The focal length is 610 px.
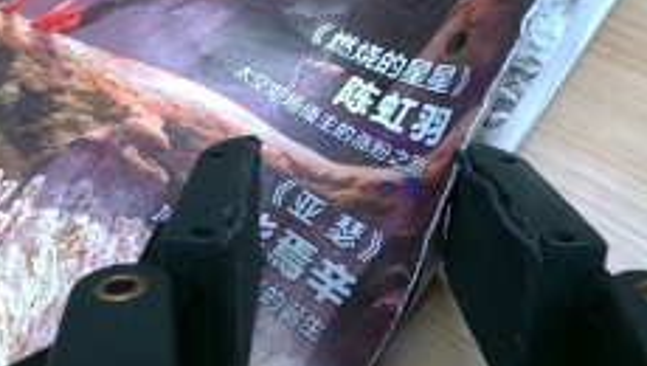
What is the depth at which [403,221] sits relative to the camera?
97 mm

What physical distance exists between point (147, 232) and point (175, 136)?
0.019 metres

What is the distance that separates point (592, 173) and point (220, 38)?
0.079 m

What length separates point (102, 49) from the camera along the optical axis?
122mm

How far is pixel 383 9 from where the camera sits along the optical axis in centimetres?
11.9

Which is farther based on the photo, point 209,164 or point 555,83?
point 555,83

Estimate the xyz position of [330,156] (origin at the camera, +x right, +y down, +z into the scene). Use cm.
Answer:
(0.1, -0.4, 10.2)

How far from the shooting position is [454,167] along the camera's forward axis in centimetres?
9.7

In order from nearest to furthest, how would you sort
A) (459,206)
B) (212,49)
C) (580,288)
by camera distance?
(580,288), (459,206), (212,49)

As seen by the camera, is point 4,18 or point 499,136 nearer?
point 499,136

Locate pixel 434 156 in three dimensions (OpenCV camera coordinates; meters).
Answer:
(0.018, -0.004, 0.100)

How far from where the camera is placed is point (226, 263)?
0.072m

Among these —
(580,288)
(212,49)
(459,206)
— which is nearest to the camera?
(580,288)

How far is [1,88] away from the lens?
11.7 cm

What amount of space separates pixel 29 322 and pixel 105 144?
0.106 ft

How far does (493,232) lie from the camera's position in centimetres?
8.2

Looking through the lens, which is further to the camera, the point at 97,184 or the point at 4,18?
the point at 4,18

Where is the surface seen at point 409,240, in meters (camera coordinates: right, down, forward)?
(0.013, 0.009, 0.096)

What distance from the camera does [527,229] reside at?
0.244 ft

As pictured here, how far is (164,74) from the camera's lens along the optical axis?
0.117 meters

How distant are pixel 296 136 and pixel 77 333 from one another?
0.176 ft

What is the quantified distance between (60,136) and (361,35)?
0.192 feet

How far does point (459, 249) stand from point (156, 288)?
0.046m
